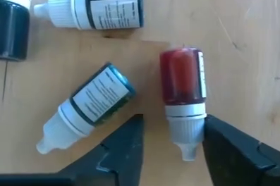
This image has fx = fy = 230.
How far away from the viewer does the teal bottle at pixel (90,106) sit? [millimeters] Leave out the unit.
91
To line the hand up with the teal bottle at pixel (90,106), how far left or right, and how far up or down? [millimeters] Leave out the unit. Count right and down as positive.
(-36, -17)
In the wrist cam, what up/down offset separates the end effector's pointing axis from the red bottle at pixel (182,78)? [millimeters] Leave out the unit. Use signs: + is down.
-27
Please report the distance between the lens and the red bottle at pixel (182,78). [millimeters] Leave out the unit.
92
